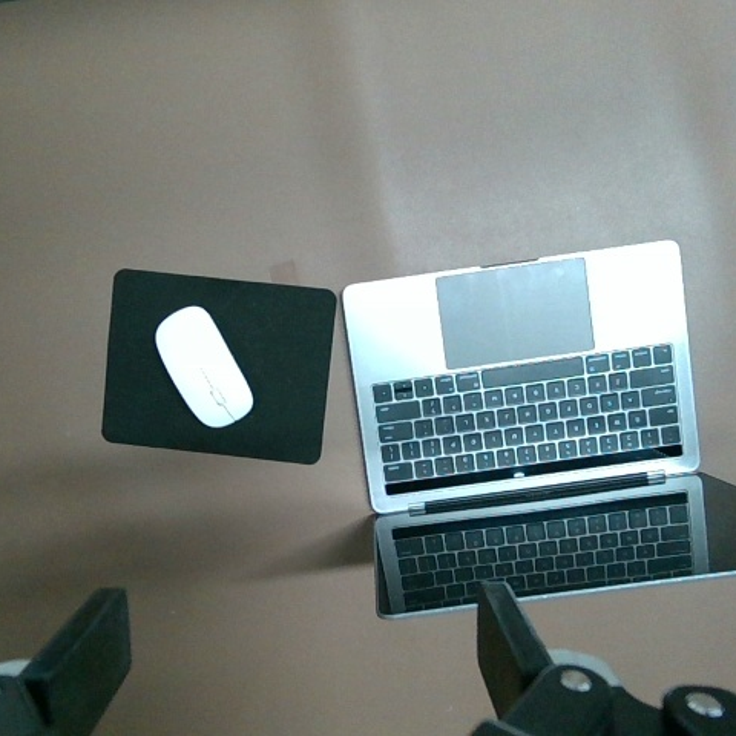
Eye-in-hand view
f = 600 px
Q1. After a quarter turn to the left, which edge would the trackpad be closer to, the top or bottom?
A) top B) bottom
A1. A) top

Q2. Would lifting the trackpad straight up in the picture leave it on the right side of the image?
A) no B) yes
A2. B) yes

